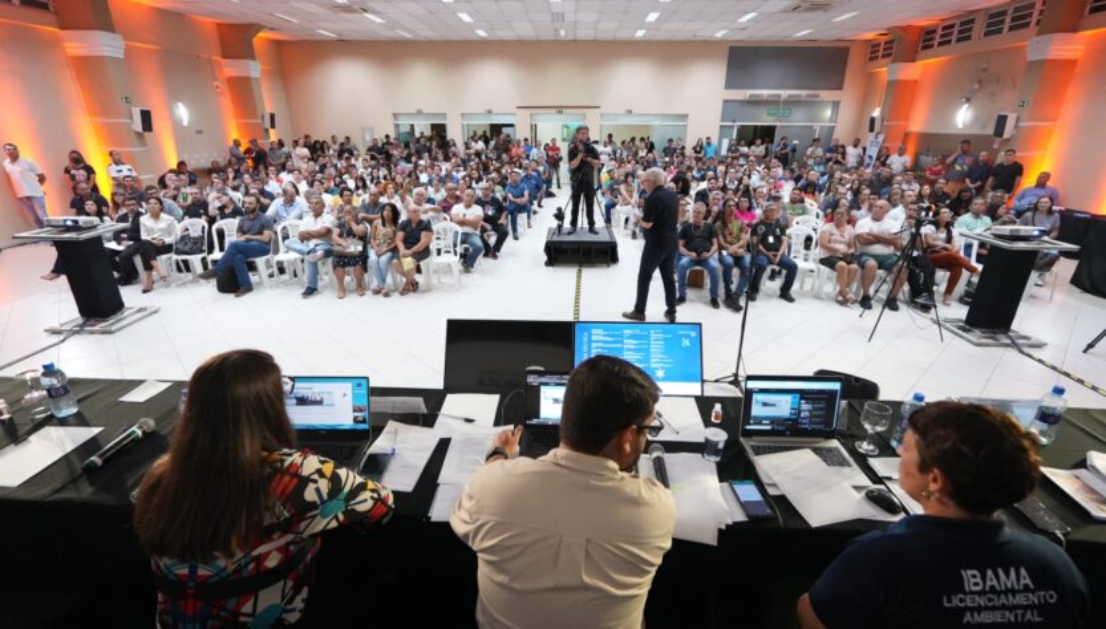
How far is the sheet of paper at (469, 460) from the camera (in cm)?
195.9
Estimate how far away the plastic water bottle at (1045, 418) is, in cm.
214.6
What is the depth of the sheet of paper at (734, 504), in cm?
174.5
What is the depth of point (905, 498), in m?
1.775
